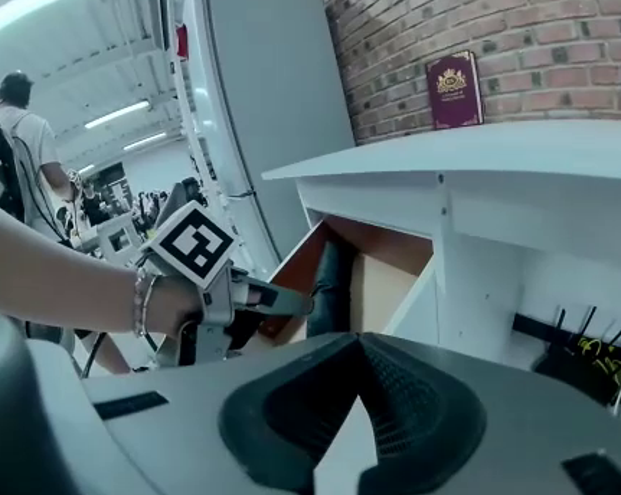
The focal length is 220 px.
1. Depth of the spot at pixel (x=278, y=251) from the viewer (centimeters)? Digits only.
85.8
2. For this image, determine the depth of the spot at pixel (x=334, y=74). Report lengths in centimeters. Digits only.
76.0
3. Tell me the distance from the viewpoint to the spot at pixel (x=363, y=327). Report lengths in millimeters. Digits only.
350
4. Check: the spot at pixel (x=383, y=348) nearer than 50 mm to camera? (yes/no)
no
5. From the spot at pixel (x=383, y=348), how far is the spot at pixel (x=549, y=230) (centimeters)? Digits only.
14.4
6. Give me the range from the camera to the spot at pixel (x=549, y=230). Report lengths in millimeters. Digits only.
95
